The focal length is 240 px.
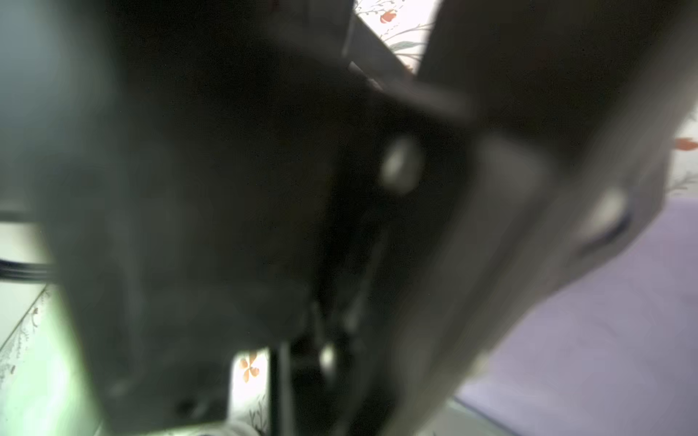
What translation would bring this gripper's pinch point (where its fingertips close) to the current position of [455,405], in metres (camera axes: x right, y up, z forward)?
(0.045, -0.023, 0.005)

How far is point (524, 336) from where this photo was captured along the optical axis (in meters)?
0.10

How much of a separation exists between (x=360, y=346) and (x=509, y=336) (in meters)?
0.08

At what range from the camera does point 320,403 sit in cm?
6.3

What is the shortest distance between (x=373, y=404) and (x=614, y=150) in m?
0.06

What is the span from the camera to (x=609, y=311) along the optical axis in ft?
0.31

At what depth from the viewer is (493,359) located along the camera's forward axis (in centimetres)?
10.2

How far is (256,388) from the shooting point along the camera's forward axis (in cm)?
13.2

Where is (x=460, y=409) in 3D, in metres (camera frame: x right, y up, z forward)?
(0.047, -0.074, 0.099)

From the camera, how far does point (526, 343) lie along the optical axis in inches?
3.93

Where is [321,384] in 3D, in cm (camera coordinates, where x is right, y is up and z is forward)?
(-0.7, -4.5, 6.8)

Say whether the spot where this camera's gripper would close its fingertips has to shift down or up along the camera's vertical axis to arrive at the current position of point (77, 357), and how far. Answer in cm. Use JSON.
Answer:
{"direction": "up", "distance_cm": 2.6}

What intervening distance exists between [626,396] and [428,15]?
24.4 cm

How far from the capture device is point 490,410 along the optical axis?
0.10 metres

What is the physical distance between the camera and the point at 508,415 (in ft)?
0.31

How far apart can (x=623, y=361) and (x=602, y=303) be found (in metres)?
0.02

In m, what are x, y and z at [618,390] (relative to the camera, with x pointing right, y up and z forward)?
(0.096, -0.059, 0.086)

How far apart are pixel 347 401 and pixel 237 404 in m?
0.11

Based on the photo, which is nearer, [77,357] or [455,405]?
[77,357]

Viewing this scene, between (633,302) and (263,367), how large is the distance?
6.64 inches

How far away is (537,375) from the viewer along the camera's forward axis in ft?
0.31
